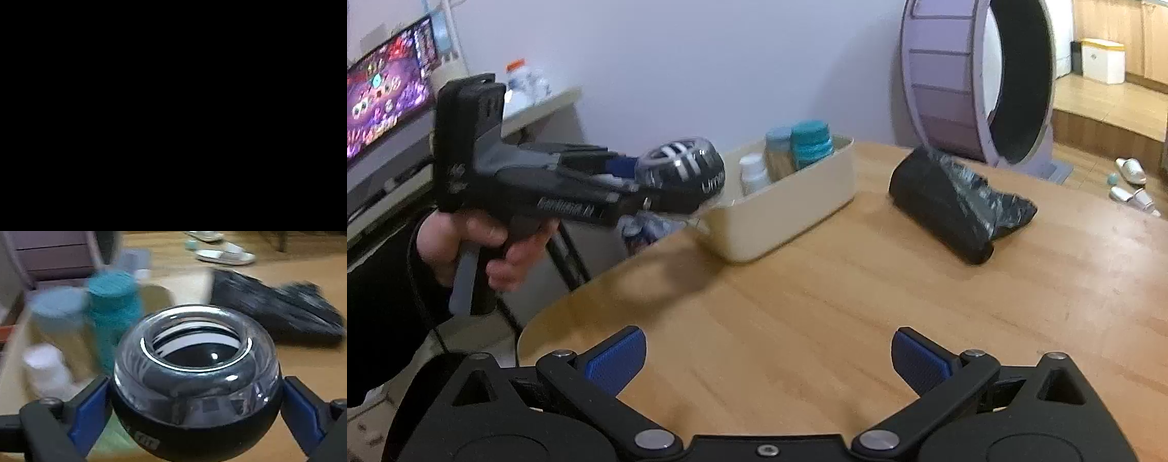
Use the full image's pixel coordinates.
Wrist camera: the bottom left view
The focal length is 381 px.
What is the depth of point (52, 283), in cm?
122.6
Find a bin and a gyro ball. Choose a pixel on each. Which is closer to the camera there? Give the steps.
Bin: pixel (10, 374), depth ≈ 26.2 cm
Gyro ball: pixel (195, 385), depth ≈ 11.8 cm
Depths: 11.8 < 26.2
Closer: gyro ball
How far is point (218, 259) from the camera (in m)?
1.738
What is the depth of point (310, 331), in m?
0.375
